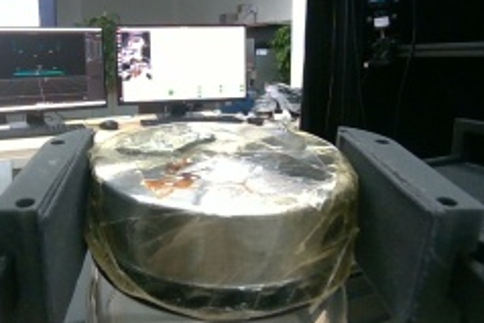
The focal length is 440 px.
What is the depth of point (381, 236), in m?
0.084
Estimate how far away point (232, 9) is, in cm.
559.5
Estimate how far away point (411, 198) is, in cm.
7.6
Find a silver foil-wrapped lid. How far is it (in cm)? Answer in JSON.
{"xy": [224, 228], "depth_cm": 7.2}
